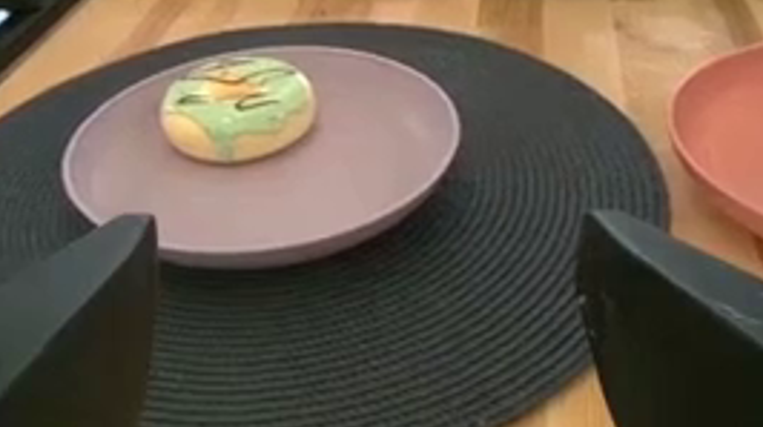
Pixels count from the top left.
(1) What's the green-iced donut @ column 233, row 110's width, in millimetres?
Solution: Approx. 81 mm
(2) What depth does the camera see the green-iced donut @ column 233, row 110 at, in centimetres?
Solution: Approx. 47.8 cm
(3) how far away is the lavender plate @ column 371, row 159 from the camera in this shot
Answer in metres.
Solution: Approx. 0.473 m
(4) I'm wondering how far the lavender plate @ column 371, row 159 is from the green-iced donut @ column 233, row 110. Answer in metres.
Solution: Approx. 0.075 m
